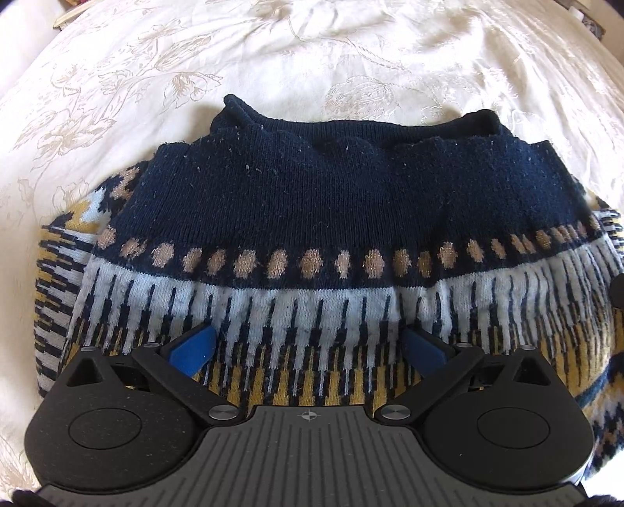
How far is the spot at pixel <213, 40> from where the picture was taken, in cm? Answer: Somewhere near 20.7 cm.
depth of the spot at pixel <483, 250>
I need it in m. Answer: Approximately 0.124 m.
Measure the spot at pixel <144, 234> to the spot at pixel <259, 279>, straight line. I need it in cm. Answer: About 6.3 cm apart.
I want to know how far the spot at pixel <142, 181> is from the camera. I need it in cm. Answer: Approximately 13.7 cm.
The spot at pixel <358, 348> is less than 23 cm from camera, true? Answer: yes
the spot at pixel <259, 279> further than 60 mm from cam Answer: yes
